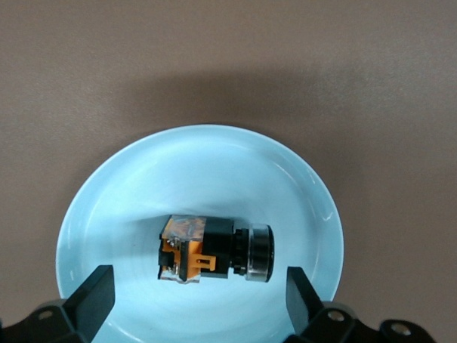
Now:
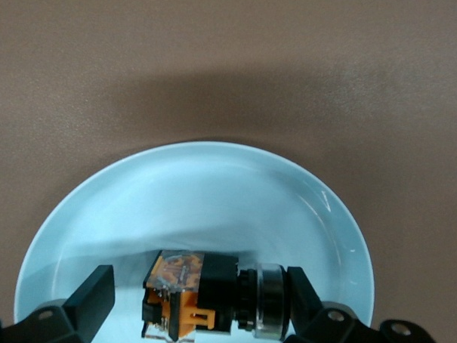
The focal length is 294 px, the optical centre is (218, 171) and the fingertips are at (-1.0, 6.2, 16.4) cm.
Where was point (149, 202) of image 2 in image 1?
[161, 175]
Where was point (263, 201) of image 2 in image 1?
[254, 175]
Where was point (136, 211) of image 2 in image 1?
[150, 183]
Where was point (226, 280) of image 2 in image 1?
[224, 234]
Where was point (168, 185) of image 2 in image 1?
[176, 162]
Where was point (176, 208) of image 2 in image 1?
[183, 180]
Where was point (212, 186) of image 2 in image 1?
[212, 162]
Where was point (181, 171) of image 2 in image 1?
[186, 150]
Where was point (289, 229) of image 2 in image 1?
[275, 197]
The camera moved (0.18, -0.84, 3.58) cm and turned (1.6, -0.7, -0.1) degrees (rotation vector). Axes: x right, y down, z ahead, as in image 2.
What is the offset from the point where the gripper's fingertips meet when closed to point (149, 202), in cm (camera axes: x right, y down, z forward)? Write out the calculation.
Same point in image 1: (161, 175)
Lens distortion: small
Corrected for the turn = (161, 175) rotated by (-1.6, 0.7, 0.1) degrees = (165, 183)
Shift in y = 183 - 202 = -19 px
Pixels from centre = 183 - 171 = 12 px
Depth = (focal length * move down - pixels from centre * move ahead) / shift = (294 * (-0.84) - 12 * 3.58) / (-19) = (-246.96 - 42.96) / (-19) = -289.92 / (-19) = 15.3 cm
Right of the camera = (x - centre x) * depth / focal length = (149 - 218) * 15.3 / 294 = -3.6 cm
Down from the camera = (y - centre y) * depth / focal length = (202 - 171) * 15.3 / 294 = 1.6 cm
From the fingertips = (right, down, depth) - fingertips = (-3.6, 1.6, 15.3) - (-1.0, 6.2, 16.4) = (-2.6, -4.6, -1.1) cm
Is that point where the fingertips would close? no
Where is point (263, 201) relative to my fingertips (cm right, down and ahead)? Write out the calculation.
Same point in image 1: (254, 175)
Lens distortion: small
Corrected for the turn = (254, 175) rotated by (-1.6, 0.7, 0.1) degrees = (258, 183)
Shift in y = 183 - 201 = -18 px
Pixels from centre = 183 - 171 = 12 px
Depth = (focal length * move down - pixels from centre * move ahead) / shift = (294 * (-0.84) - 12 * 3.58) / (-18) = (-246.96 - 42.96) / (-18) = -289.92 / (-18) = 16.1 cm
Right of the camera = (x - centre x) * depth / focal length = (263 - 218) * 16.1 / 294 = 2.5 cm
Down from the camera = (y - centre y) * depth / focal length = (201 - 171) * 16.1 / 294 = 1.6 cm
From the fingertips = (right, down, depth) - fingertips = (2.5, 1.6, 16.1) - (-1.0, 6.2, 16.4) = (3.5, -4.6, -0.3) cm
Is that point where the fingertips would close? no
